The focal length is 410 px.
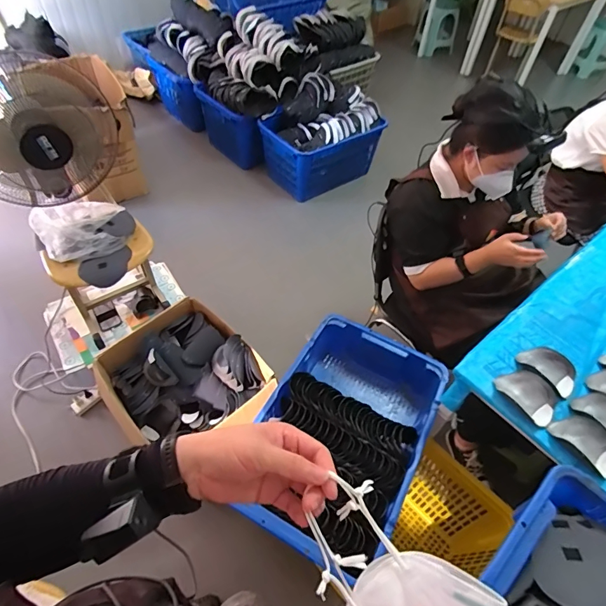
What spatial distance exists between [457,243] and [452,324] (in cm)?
29.2

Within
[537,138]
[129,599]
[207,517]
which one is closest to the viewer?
[129,599]

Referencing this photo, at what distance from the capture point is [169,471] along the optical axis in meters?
0.392

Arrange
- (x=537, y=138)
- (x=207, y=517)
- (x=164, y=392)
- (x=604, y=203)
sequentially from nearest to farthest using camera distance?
(x=537, y=138), (x=207, y=517), (x=164, y=392), (x=604, y=203)

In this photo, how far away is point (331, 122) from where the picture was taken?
2557 mm

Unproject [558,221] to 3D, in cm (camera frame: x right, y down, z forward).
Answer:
(75.5, -24.1, 120.3)

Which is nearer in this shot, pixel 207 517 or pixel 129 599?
pixel 129 599

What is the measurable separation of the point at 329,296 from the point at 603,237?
1.267 meters

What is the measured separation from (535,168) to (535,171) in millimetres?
16

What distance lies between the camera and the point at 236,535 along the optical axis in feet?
4.186

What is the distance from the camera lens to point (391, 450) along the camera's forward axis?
115.0cm

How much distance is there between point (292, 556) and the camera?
4.166 feet

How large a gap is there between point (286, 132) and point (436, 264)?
1.752 metres

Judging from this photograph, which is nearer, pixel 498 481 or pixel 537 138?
pixel 537 138

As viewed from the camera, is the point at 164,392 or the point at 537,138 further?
the point at 164,392

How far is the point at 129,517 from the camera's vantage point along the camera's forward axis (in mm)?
353

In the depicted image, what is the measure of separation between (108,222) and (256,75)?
5.080 ft

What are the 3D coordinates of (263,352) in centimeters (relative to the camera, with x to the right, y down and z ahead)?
(-22.5, 27.9, 230.9)

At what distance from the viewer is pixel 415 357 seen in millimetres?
1314

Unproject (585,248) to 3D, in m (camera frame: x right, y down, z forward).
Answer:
(0.956, -0.184, 1.381)

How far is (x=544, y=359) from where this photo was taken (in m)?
1.055

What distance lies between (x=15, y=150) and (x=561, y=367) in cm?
163.9

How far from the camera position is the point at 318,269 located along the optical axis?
2314 mm
